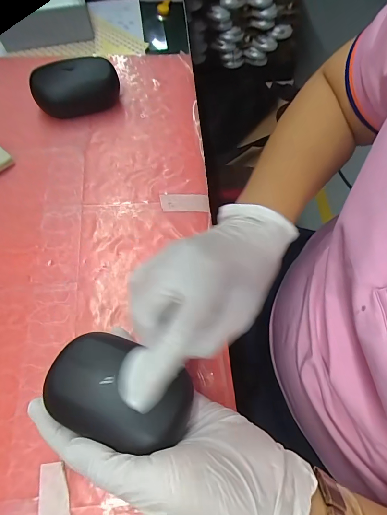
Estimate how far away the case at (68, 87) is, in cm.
33.3
